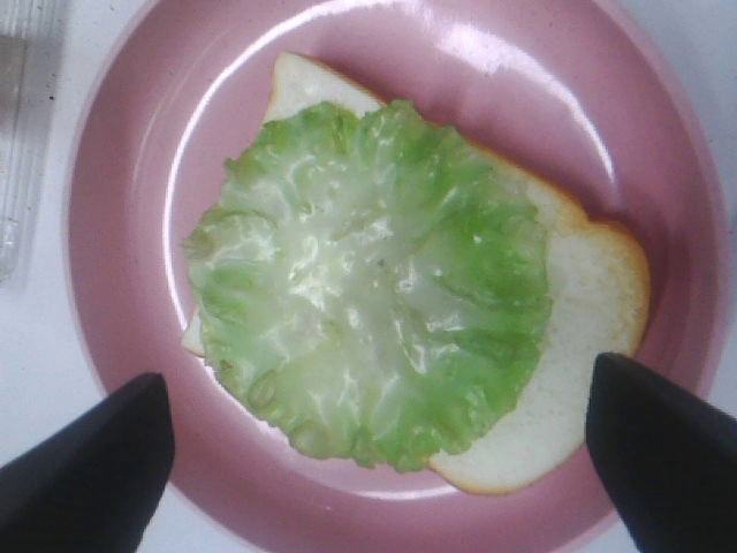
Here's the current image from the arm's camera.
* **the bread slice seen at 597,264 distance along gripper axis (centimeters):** 4.4
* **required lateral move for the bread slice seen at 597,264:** right
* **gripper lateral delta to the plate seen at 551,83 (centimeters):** 5.5 right
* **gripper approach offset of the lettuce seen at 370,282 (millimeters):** 57
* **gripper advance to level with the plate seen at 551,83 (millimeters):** 74
